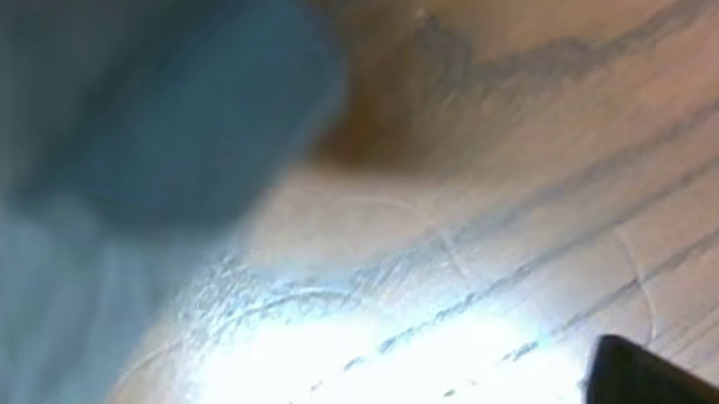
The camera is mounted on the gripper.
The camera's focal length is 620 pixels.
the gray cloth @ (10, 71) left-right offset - 7 cm to the left
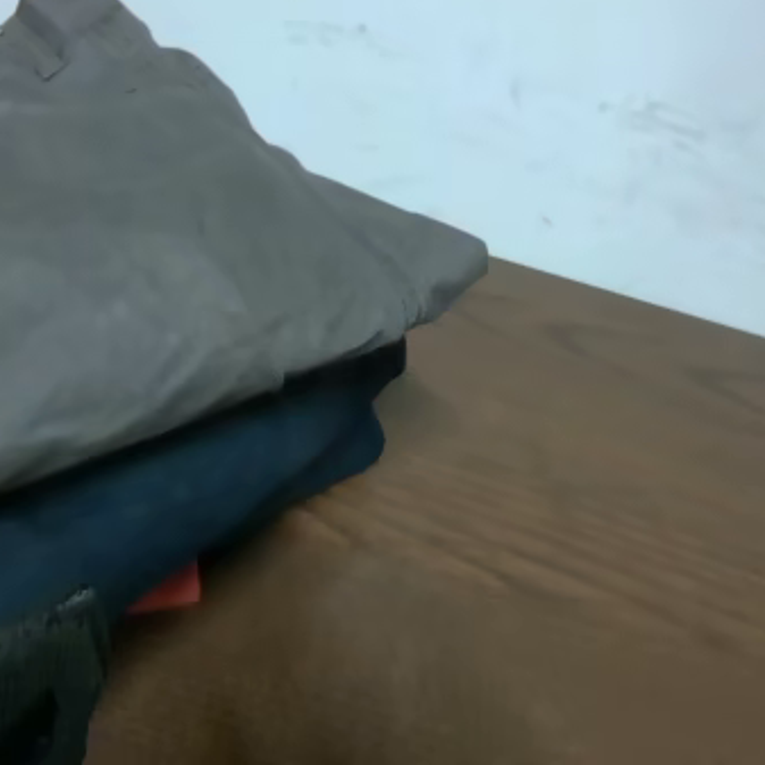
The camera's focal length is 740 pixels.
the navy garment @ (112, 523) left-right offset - 9 cm to the left
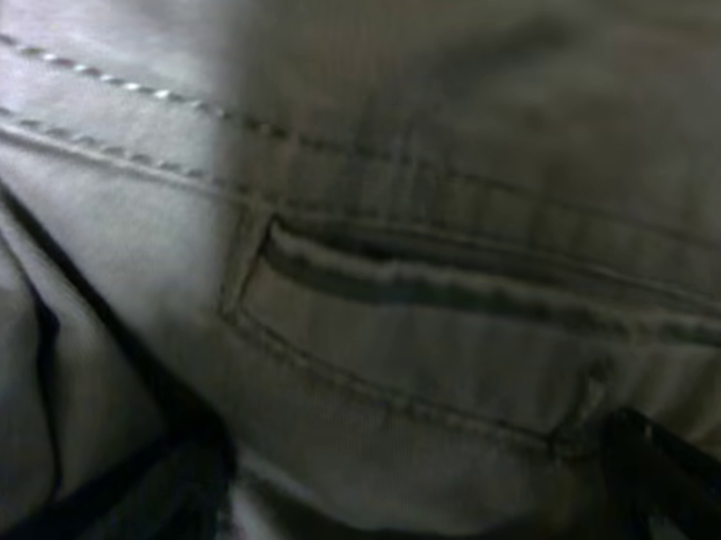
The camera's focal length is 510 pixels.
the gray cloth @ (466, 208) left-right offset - 1 cm to the right
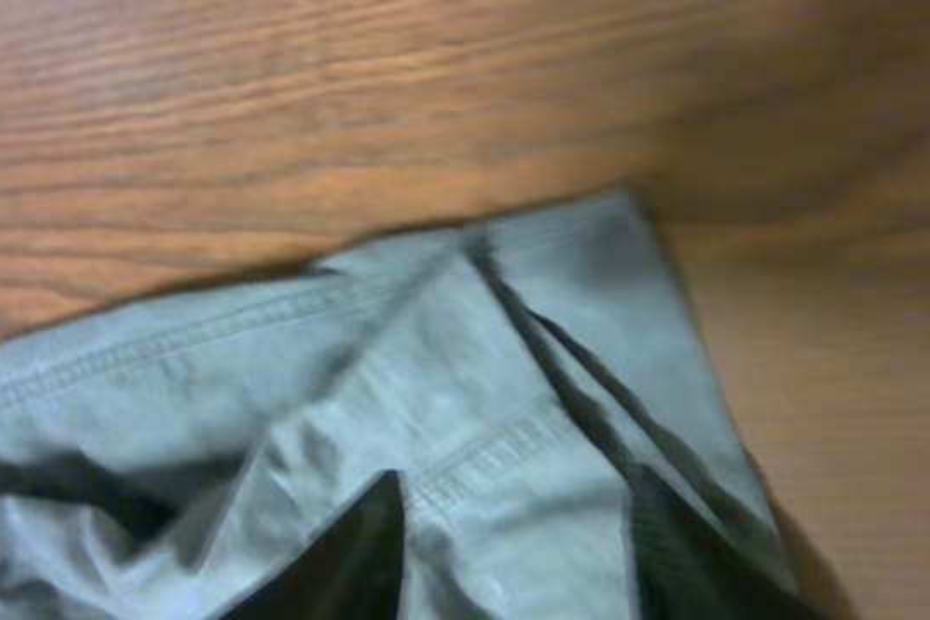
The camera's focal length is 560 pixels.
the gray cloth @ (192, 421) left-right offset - 13 cm to the left
